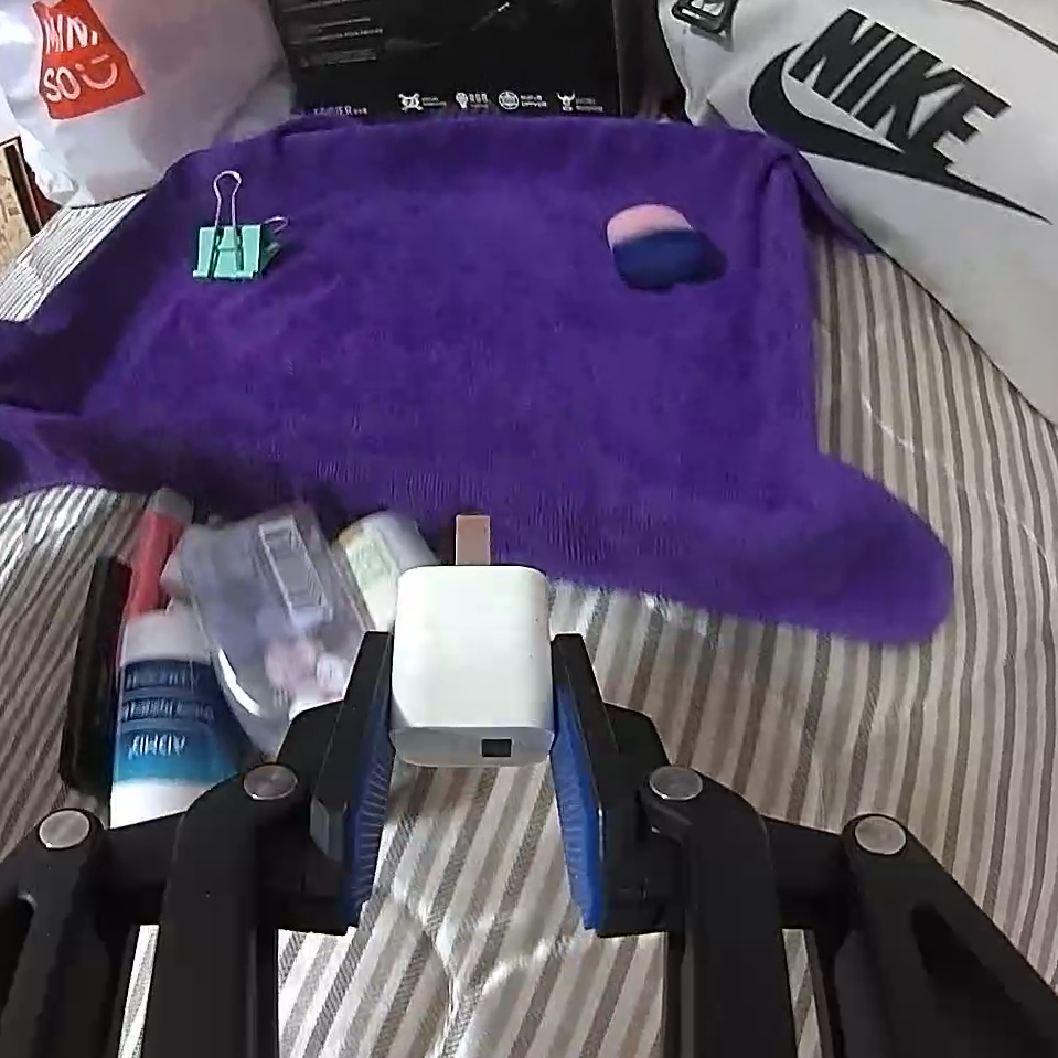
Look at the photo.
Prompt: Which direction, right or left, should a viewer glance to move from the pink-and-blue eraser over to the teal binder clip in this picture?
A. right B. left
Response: B

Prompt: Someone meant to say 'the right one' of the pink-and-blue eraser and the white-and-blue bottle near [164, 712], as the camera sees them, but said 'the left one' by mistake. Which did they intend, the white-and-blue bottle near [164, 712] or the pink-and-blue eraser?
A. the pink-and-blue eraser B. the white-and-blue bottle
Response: A

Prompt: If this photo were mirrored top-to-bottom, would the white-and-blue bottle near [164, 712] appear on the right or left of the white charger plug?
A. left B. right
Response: A

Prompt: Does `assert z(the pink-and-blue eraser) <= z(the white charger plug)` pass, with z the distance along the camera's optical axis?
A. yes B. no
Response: B

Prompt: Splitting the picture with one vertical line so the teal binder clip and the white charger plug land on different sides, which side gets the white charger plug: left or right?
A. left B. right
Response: B

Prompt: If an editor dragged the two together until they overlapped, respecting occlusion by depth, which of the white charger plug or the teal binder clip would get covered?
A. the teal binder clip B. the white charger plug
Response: A

